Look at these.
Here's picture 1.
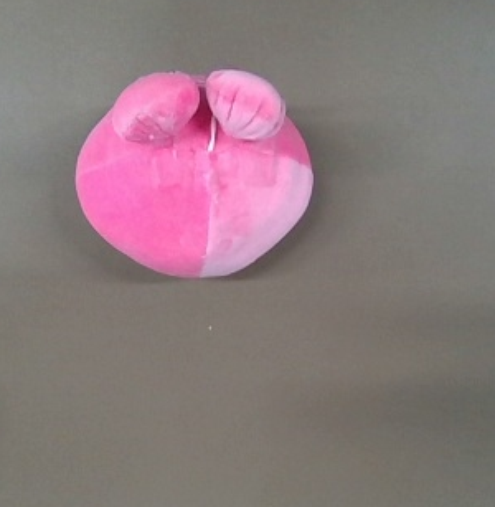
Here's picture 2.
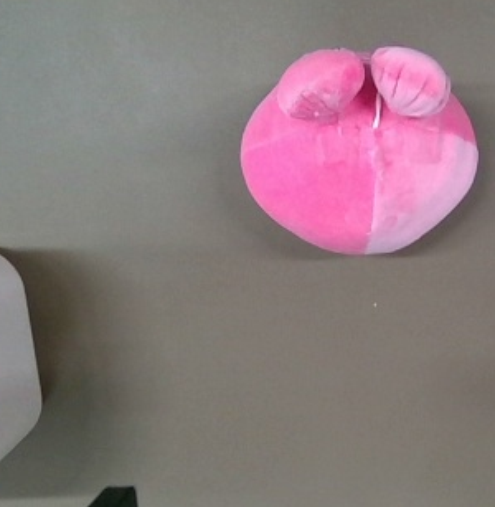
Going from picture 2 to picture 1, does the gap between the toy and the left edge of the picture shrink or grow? shrink
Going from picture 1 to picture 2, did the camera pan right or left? left
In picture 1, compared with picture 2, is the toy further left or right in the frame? left
